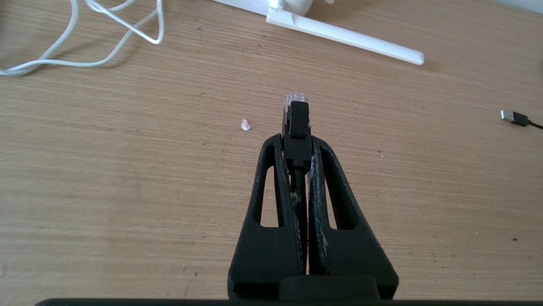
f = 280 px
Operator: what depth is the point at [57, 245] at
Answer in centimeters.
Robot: From where the picture was taken, the point at [57, 245] is about 18.1 cm away.
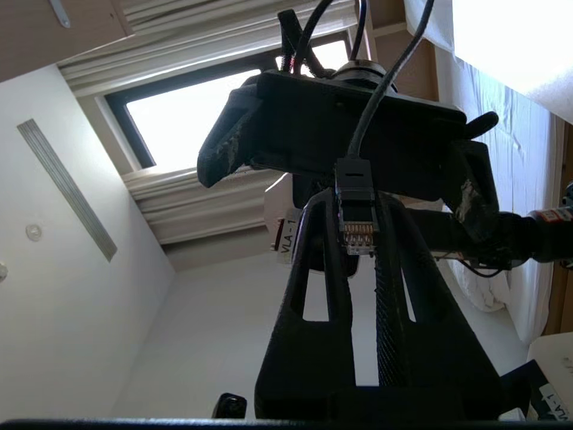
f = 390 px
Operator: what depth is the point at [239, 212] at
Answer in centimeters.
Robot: From where the picture was taken, the point at [239, 212] is about 326.1 cm away.
